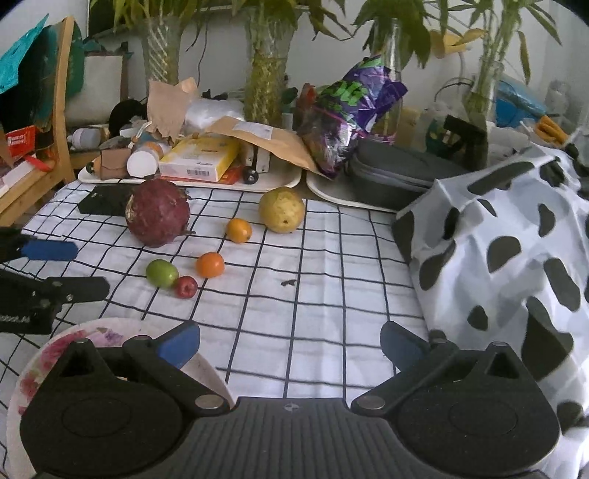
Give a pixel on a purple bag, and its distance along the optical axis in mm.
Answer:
(353, 107), 369 mm

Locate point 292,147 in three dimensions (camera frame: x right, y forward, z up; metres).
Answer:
(0.003, 0.399, 0.168)

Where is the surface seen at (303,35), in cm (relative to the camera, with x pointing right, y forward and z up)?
(4.4, 73.3, 76.8)

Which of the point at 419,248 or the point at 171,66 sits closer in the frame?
the point at 419,248

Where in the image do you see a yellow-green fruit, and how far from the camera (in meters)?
(282, 209), 0.304 meters

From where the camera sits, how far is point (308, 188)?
416 millimetres

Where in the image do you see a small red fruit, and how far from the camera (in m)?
(187, 286), 0.246 m

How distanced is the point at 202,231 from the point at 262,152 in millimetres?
178

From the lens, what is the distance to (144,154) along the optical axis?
0.371m

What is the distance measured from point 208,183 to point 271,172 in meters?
0.114

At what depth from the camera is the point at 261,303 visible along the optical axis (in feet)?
0.842

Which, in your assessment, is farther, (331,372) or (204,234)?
(204,234)

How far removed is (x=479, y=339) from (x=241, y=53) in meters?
1.067

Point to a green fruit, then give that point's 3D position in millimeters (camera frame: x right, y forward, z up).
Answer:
(162, 273), at (-124, 247, -16)

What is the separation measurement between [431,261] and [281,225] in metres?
0.170

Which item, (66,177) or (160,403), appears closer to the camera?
(160,403)

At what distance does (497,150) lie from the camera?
342 millimetres

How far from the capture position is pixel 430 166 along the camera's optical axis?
353 mm

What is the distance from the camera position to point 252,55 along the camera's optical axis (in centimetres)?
39.6

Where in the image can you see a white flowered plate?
(33, 372)

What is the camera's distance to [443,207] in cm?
28.8

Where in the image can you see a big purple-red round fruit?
(157, 213)

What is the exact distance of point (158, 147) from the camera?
1.347 feet
